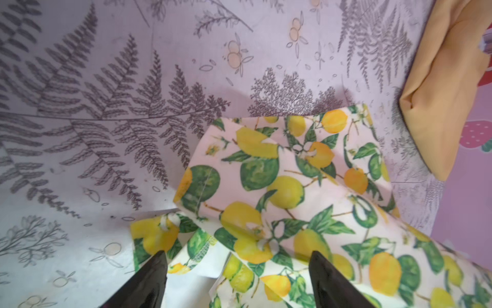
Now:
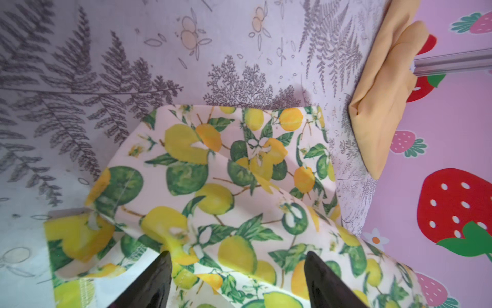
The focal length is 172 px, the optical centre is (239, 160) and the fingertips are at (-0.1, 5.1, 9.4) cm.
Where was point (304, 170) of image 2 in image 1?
[355, 171]
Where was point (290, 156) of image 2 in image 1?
[338, 158]
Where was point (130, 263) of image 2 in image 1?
[193, 264]
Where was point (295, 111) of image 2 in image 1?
[338, 113]
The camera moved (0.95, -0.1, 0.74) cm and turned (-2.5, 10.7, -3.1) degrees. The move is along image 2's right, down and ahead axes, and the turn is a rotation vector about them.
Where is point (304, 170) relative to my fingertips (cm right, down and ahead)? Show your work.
In image 1: (355, 171)
Lens distortion: small
With the camera's turn undone = (355, 171) rotated by (2.5, -10.7, 3.1) degrees = (312, 168)
Shift in x = 312 - 304 = 8 px, too small to triangulate
Estimated depth: about 16.2 cm
Right of the camera = (x - centre x) * depth / focal length = (304 - 239) * 16.2 / 172 = 6.1 cm
Down from the camera = (y - centre y) * depth / focal length = (170 - 160) * 16.2 / 172 = 0.9 cm
From the fingertips = (right, down, depth) - fingertips = (6.1, 0.9, 16.2) - (-0.1, 5.1, 9.4) = (6.2, -4.2, 6.8) cm
Between the fingers? no
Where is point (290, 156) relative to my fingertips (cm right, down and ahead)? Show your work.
In image 1: (338, 158)
Lens distortion: small
With the camera's turn undone = (338, 158) rotated by (2.5, -10.7, 3.1) degrees = (299, 155)
Shift in x = 299 - 290 = 9 px, too small to triangulate
Estimated depth: about 15.8 cm
Right of the camera = (x - centre x) * depth / focal length = (290 - 239) * 15.8 / 172 = 4.7 cm
Down from the camera = (y - centre y) * depth / focal length = (156 - 160) * 15.8 / 172 = -0.4 cm
From the fingertips = (right, down, depth) - fingertips = (4.7, -0.4, 15.8) - (-0.1, 5.1, 9.4) = (4.8, -5.5, 6.4) cm
Between the fingers? no
